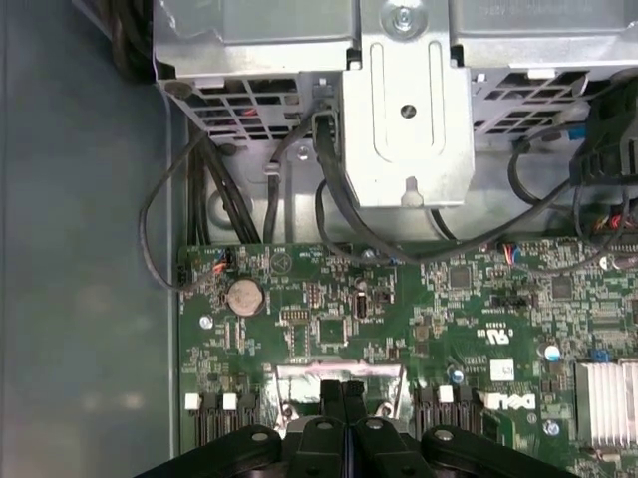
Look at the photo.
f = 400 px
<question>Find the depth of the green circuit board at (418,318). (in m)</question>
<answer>~0.225 m</answer>
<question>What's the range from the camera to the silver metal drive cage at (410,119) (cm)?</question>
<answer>~14.8 cm</answer>
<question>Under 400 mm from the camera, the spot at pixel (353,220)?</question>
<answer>Yes</answer>
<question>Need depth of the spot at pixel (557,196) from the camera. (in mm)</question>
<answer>~207 mm</answer>
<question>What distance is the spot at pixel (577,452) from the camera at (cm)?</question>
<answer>~22.0 cm</answer>
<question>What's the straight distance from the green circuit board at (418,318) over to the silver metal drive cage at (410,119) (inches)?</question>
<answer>~4.7 in</answer>
